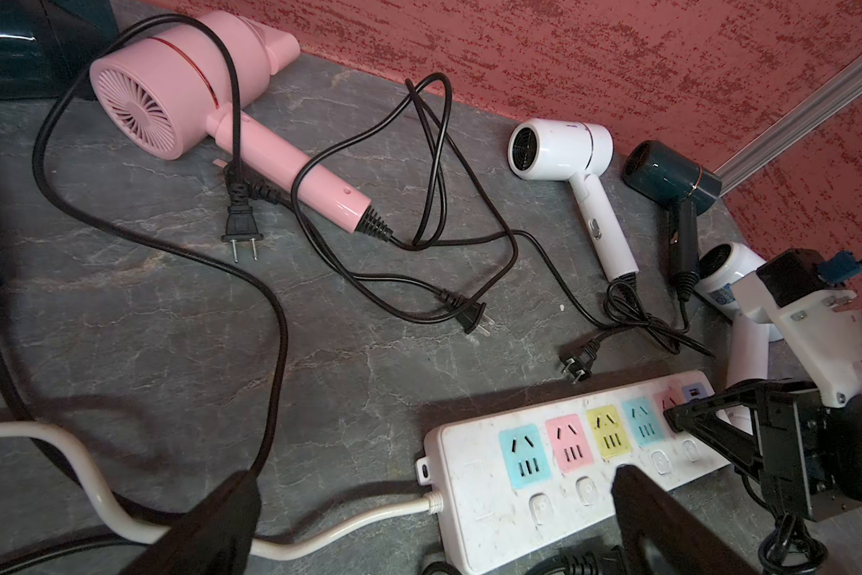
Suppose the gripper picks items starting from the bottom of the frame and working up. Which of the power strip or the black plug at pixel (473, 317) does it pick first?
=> the power strip
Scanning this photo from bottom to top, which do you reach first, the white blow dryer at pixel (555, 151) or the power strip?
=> the power strip
